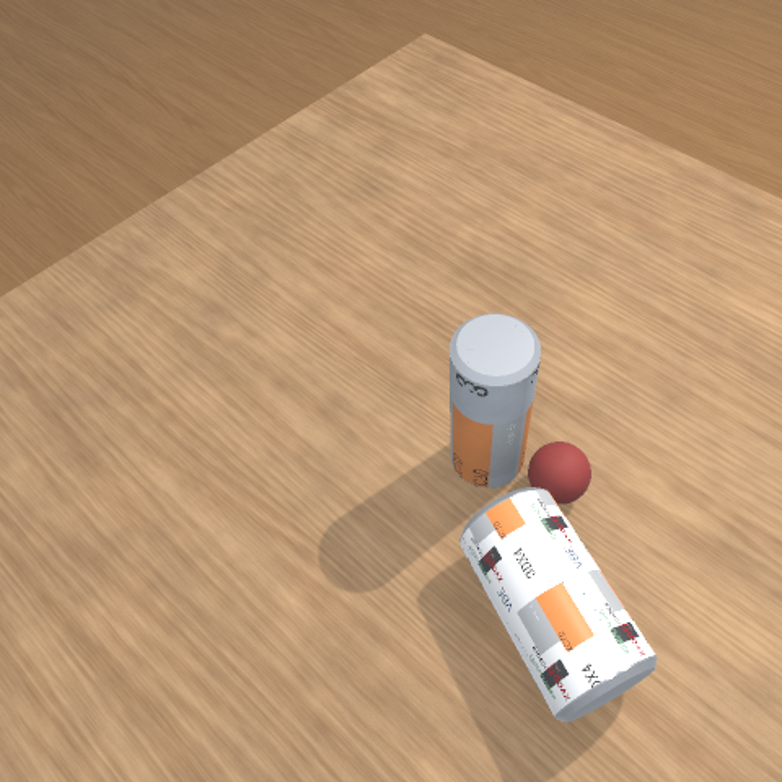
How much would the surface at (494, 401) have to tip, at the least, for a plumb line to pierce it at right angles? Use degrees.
90
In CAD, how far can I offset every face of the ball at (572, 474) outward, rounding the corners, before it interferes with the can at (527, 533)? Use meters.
0.006
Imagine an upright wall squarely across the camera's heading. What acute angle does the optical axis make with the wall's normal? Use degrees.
55
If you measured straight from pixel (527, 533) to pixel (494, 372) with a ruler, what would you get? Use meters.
0.097
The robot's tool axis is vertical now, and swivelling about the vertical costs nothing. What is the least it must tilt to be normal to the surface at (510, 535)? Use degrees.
19
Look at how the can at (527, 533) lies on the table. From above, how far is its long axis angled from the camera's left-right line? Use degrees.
66
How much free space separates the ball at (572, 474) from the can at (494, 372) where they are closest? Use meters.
0.006
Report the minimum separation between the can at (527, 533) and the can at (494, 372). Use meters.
0.030
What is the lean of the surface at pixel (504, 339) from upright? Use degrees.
90
